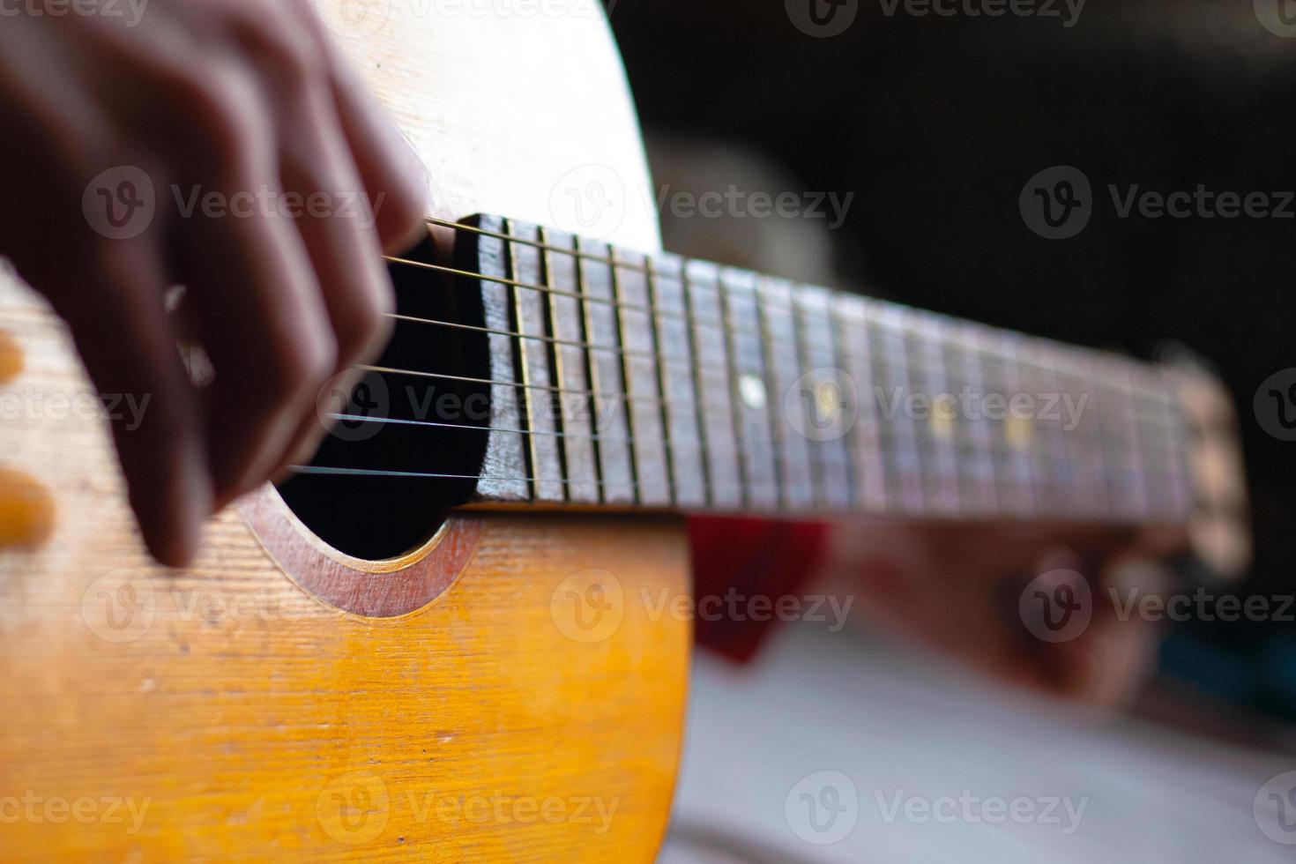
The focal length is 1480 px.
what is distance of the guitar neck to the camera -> 38 cm.
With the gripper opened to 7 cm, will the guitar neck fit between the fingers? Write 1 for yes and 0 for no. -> 1
